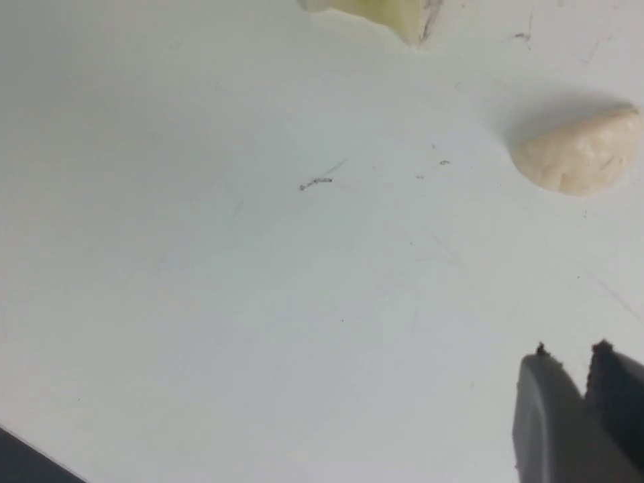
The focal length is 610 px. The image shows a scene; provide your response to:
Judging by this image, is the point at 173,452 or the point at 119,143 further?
the point at 119,143

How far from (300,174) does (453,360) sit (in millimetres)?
116

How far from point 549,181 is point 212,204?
16.2 centimetres

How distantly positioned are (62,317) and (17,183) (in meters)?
0.077

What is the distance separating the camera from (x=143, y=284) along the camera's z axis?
307mm

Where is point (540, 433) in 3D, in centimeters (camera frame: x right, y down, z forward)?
(3.1, 2.7, 8.5)

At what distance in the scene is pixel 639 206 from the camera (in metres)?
0.274

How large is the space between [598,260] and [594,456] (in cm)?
21.4

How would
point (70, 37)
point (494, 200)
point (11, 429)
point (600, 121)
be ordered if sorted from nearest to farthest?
point (600, 121) < point (494, 200) < point (11, 429) < point (70, 37)

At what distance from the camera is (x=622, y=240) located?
273 millimetres

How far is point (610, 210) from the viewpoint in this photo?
0.904 ft

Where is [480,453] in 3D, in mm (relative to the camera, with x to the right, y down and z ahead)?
(70, 94, 268)

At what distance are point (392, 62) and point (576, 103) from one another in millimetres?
90

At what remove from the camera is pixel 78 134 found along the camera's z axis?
327 mm

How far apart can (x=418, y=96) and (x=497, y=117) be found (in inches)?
1.54

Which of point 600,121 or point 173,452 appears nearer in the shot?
point 600,121

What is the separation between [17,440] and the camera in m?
0.315

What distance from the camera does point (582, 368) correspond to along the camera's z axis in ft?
0.874

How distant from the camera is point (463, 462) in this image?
26.9cm

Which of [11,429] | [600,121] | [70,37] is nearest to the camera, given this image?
[600,121]

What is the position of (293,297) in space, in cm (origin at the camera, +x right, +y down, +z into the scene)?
(-1.4, 2.7, 29.4)

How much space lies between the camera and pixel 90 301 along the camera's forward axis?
0.311 metres
